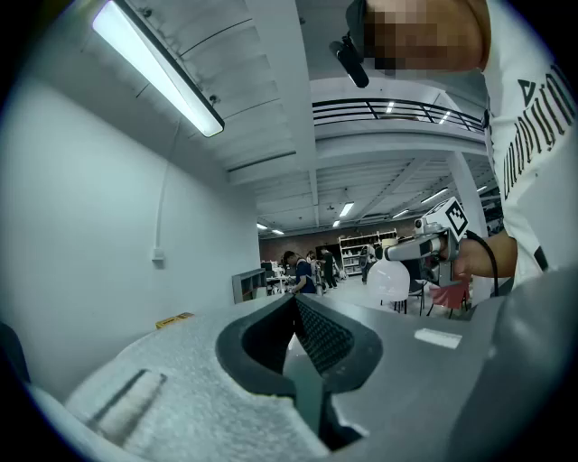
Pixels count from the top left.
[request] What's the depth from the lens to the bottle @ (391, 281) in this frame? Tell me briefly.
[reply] The camera is 0.19 m from the bottle @ (391, 281).
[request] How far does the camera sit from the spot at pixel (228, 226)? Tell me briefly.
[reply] Estimated at 1.86 m.
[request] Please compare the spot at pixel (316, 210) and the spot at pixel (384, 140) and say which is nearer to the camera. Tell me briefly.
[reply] the spot at pixel (384, 140)
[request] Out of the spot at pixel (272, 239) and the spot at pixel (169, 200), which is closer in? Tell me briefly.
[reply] That would be the spot at pixel (169, 200).
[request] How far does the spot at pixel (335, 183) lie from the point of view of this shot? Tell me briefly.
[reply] 2.71 m, roughly.
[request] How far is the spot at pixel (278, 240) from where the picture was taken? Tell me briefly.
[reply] That's 5.13 m.
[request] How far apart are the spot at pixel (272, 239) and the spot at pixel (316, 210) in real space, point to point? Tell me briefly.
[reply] Roughly 2.21 m in a straight line.
